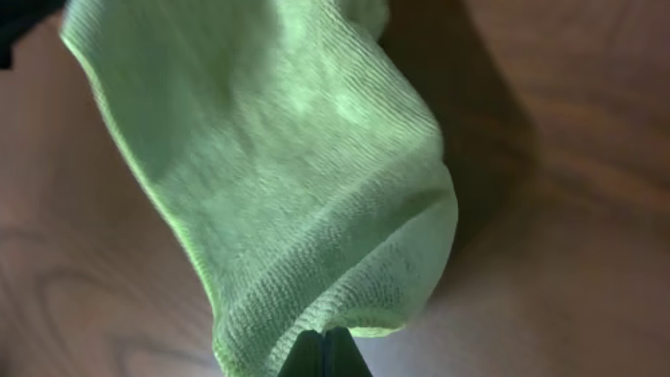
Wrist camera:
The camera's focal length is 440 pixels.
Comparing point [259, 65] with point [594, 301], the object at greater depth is point [259, 65].
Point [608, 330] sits 8.3 inches from the camera.
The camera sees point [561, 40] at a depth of 9.6 inches.
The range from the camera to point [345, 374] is 2.8 inches.
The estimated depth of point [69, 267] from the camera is 14.3 inches.
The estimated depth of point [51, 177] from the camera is 15.4 inches.
